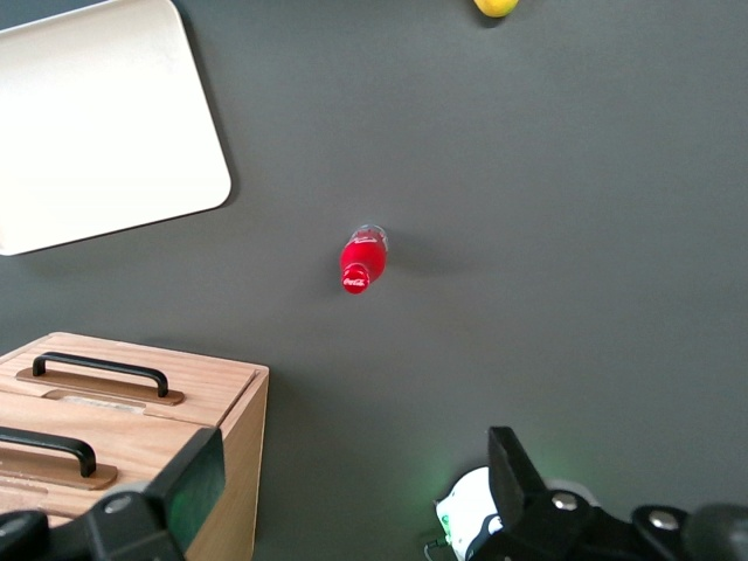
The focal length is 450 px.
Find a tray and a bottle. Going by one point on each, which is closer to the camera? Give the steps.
Tray: at (110, 149), depth ≈ 59.6 cm
Bottle: at (365, 251), depth ≈ 50.4 cm
Compare the depths: 50.4 < 59.6
Answer: bottle
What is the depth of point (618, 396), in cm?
66.1
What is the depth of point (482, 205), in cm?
59.0
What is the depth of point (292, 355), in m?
0.666
